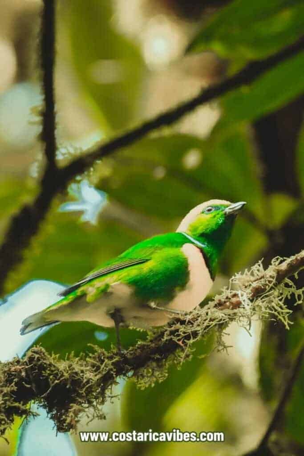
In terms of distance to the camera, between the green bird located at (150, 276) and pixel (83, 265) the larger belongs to pixel (83, 265).
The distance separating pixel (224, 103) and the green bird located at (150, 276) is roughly 5.9 in.
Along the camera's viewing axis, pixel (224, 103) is 20.3 in out.
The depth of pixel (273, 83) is 20.3 in.
